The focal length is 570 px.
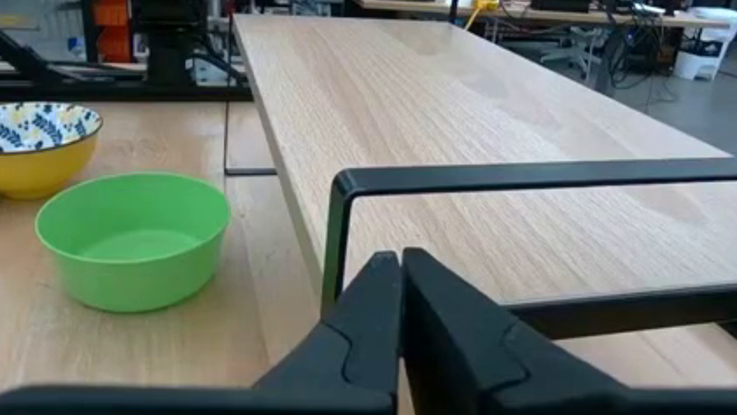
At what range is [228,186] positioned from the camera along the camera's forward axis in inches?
19.55

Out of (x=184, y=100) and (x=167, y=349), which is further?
(x=184, y=100)

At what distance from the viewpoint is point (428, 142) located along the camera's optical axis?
0.239m

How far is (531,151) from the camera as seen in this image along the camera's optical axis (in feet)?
0.797

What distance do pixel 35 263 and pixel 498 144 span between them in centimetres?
30.8

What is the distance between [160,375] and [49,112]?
300mm

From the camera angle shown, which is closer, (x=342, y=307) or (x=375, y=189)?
(x=342, y=307)

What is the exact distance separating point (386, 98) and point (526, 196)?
11.6 cm

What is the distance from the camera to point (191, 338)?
1.071 feet

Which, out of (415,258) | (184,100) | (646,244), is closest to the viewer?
(415,258)

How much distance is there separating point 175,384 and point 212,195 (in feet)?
0.477

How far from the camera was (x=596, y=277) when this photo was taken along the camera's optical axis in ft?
0.522

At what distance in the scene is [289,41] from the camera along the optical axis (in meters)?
0.387

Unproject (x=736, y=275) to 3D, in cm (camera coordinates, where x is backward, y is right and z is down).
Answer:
(-16.9, 10.5, 1.9)

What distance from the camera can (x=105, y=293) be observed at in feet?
1.053

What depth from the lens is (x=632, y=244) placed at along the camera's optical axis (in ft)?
0.582

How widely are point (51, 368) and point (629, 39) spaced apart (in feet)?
10.425

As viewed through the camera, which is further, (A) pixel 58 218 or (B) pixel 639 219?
(A) pixel 58 218

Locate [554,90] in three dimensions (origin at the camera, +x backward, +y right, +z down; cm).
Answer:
(-33.4, 10.8, -6.9)

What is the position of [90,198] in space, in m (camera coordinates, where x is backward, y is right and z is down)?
(-0.375, -0.191, -0.006)

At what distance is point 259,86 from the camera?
28.4 cm

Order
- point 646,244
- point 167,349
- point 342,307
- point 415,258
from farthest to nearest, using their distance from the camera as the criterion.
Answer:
point 167,349
point 646,244
point 415,258
point 342,307
